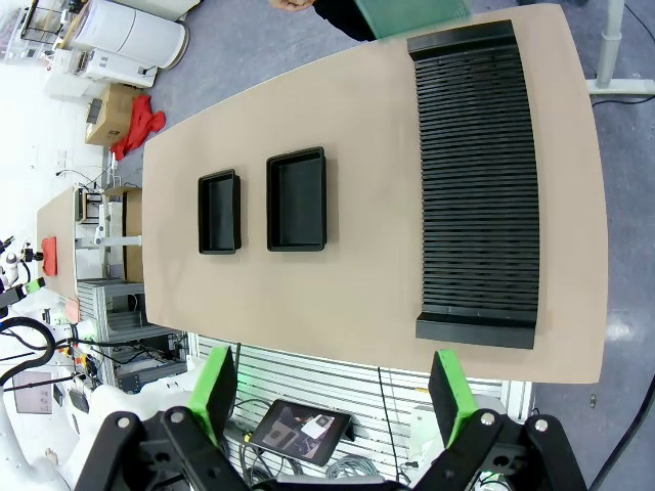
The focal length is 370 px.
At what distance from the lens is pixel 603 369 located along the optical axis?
1070mm

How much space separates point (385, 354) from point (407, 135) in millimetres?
376

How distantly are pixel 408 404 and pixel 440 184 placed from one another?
470 millimetres

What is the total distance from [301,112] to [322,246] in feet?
0.933

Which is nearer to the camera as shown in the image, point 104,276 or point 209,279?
point 209,279

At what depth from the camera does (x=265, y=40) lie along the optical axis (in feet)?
6.307

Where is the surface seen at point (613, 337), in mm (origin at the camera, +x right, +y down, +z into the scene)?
(1076, 312, 1050)

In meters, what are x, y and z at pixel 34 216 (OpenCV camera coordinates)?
(-2.667, -0.344, 2.555)

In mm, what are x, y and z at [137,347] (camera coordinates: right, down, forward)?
(-1374, 675, 2349)

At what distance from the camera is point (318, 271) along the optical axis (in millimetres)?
692

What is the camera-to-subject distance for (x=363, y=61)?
24.47 inches

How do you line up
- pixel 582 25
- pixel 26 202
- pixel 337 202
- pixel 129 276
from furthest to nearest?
1. pixel 26 202
2. pixel 129 276
3. pixel 582 25
4. pixel 337 202

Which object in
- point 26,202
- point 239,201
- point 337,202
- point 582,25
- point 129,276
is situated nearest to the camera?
point 337,202

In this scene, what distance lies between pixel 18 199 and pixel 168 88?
5.635 feet

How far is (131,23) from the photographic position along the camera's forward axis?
1.974 meters

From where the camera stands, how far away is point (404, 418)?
732 mm

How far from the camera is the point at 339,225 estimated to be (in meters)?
0.663

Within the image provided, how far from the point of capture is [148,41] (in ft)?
7.089

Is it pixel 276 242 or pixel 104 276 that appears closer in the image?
pixel 276 242

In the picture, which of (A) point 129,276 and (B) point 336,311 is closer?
(B) point 336,311

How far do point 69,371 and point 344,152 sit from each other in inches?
102.53

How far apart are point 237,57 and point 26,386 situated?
9.048 feet

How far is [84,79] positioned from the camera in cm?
245.7
